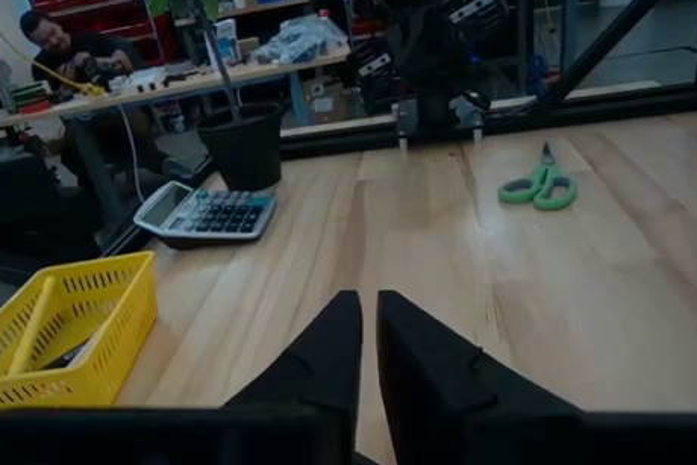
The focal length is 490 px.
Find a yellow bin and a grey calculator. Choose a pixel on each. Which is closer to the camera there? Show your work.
Yellow bin: pixel (112, 280), depth ≈ 44.4 cm
Grey calculator: pixel (197, 218), depth ≈ 57.4 cm
Comparison: 44.4 < 57.4
Closer to the camera: yellow bin
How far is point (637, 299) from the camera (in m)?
0.356
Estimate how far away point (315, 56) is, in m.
2.323
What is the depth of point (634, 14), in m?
0.623
